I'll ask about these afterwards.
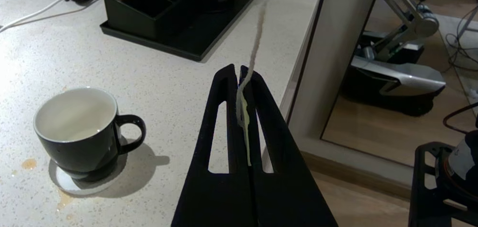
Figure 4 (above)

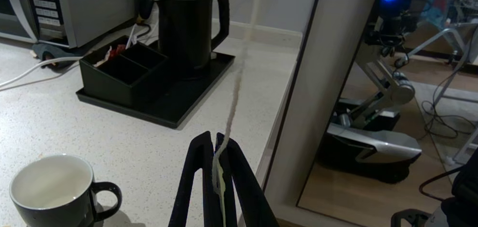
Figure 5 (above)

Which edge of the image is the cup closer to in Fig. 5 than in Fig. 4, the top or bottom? Bottom
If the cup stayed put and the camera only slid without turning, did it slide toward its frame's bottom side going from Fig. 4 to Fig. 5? No
